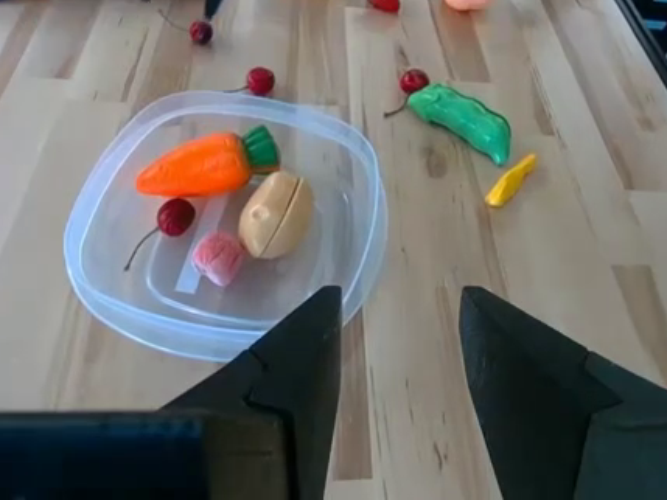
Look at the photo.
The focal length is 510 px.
If the orange carrot were nudged away from the picture's centre line, which way would it travel, right or left?
Left.
If the wrist turned the camera away from the orange carrot, would it be turning left or right?
Right.
